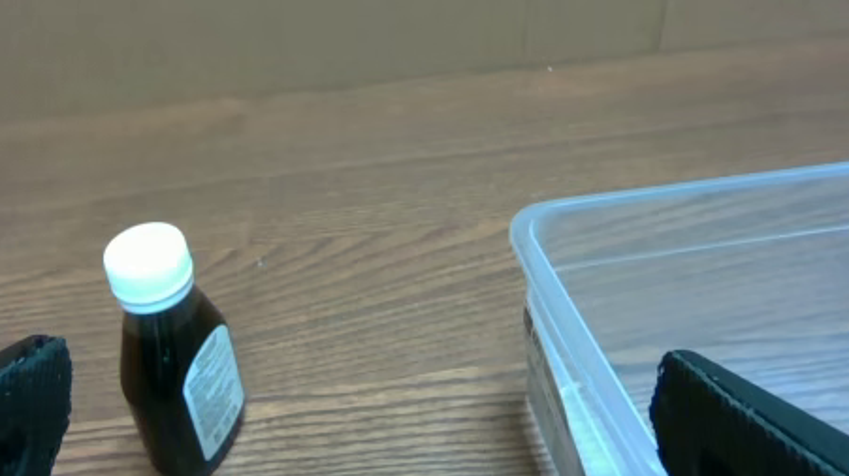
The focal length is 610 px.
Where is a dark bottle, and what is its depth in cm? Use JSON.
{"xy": [179, 377], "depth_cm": 23.2}
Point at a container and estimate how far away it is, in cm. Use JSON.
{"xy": [782, 269], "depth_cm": 29.0}
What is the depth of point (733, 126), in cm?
49.5
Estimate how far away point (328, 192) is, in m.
0.45
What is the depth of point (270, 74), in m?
0.60
